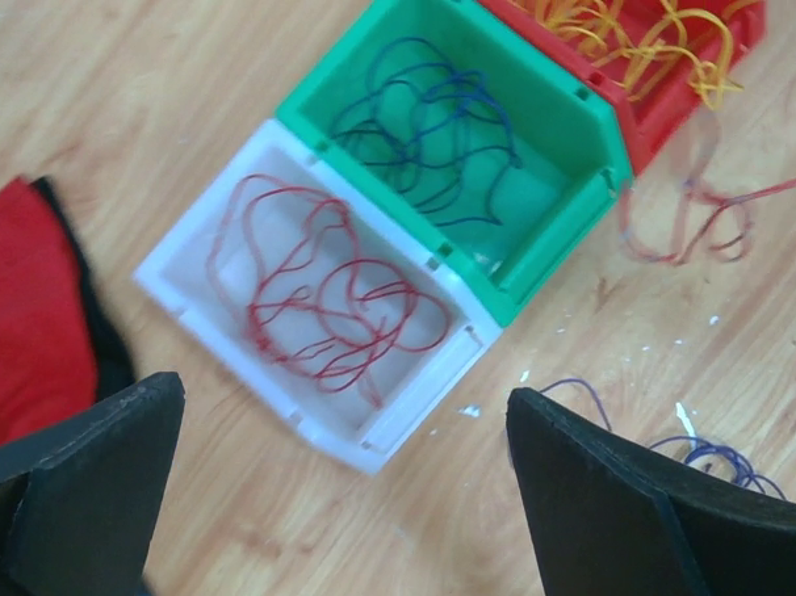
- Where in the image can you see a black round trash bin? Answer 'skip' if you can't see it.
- skip
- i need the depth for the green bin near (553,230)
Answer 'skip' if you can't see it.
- 33.4 centimetres
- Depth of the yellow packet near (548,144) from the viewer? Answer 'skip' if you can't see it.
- skip
